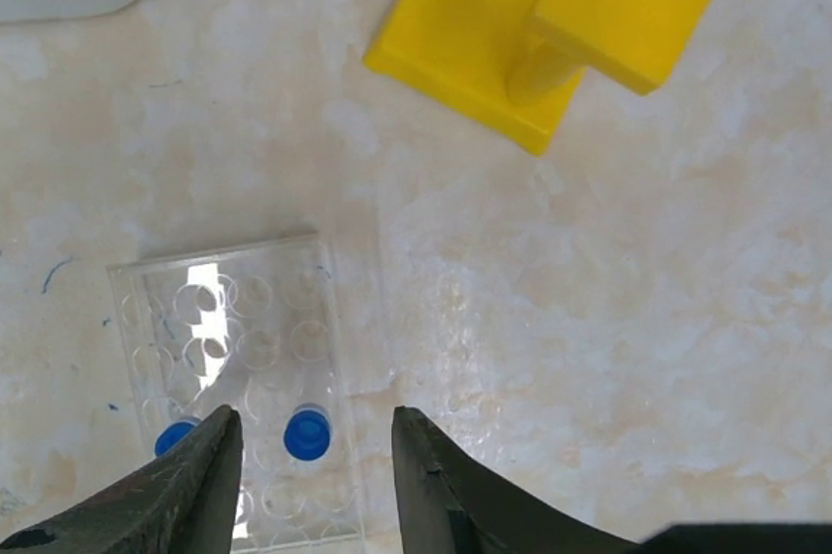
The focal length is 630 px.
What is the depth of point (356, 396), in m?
0.26
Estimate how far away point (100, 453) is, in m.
0.26
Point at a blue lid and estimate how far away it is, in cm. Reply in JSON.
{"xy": [308, 432], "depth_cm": 17.4}
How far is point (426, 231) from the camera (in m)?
0.25
